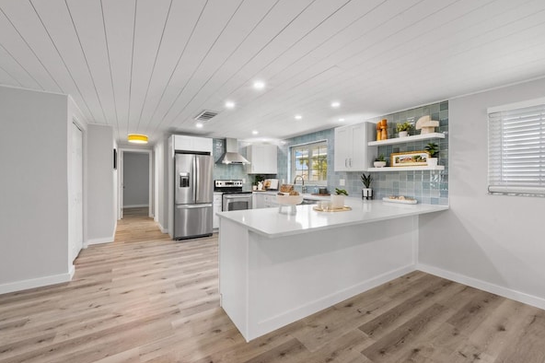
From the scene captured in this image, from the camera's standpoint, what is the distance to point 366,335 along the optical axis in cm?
196

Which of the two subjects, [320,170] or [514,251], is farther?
[320,170]

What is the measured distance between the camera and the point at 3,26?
156cm

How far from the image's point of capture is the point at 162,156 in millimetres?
5854

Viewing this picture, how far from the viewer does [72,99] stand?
3.02m

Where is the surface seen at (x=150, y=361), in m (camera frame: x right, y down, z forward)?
(-0.84, 1.24, 1.65)

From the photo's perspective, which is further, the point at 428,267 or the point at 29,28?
the point at 428,267

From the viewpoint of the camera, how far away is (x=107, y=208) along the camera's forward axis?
4630mm

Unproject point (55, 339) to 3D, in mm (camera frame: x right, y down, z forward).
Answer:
(-1703, 1239, 1878)

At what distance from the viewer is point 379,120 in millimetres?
3843

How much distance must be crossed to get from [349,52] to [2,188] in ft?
12.6

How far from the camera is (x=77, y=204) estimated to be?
3826mm

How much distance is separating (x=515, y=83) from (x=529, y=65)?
1.48ft

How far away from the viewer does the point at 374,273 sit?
2.85m

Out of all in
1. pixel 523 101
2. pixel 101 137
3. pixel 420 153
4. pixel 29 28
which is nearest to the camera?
pixel 29 28

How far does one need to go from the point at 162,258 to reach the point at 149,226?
3060 mm

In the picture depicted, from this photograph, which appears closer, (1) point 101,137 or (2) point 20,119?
(2) point 20,119

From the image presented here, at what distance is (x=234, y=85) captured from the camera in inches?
101

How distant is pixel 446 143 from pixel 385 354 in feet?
8.53

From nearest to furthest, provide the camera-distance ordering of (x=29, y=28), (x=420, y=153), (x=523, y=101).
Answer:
(x=29, y=28) < (x=523, y=101) < (x=420, y=153)

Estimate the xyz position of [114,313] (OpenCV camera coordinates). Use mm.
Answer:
(-1474, 1232, 2233)

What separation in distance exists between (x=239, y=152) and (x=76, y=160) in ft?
11.2

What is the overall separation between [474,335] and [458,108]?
2.46 m
